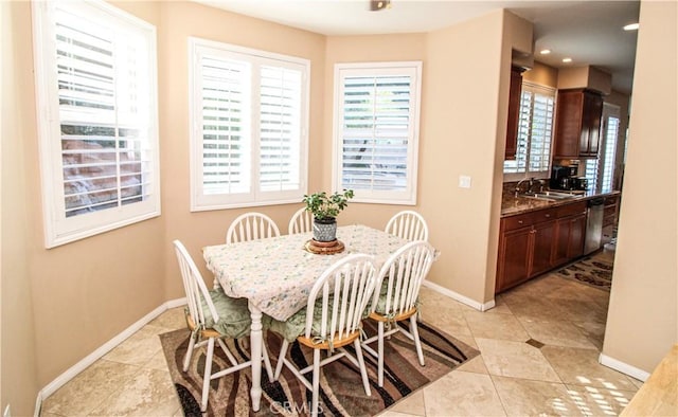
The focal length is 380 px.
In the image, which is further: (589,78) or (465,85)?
(589,78)

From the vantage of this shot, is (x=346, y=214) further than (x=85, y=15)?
Yes

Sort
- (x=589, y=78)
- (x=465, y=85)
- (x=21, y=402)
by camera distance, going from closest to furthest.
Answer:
(x=21, y=402) → (x=465, y=85) → (x=589, y=78)

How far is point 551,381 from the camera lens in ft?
8.18

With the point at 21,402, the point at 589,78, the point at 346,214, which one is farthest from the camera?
the point at 589,78

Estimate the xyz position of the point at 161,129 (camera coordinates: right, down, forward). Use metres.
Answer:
(-1.47, -0.65, 3.16)

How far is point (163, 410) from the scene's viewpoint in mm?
2143

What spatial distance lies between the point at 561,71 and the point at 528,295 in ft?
11.0

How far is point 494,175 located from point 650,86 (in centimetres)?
124

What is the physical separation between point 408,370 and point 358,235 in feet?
3.46

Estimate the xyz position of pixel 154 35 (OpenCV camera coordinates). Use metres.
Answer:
(-1.45, -1.36, 2.99)

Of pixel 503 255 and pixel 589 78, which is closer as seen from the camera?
pixel 503 255

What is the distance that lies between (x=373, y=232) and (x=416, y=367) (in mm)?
1085

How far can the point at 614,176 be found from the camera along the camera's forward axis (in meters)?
7.20

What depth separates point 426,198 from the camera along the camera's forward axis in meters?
4.05

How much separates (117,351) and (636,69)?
3.96 meters

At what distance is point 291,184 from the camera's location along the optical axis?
4004 mm

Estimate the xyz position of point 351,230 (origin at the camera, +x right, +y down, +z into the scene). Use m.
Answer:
(0.10, 0.18, 3.23)

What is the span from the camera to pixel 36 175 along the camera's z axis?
2062 mm

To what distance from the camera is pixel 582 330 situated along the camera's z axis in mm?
3221

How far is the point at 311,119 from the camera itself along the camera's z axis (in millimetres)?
4051

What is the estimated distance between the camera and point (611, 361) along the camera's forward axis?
2.66 m

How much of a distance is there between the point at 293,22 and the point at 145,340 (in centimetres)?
306
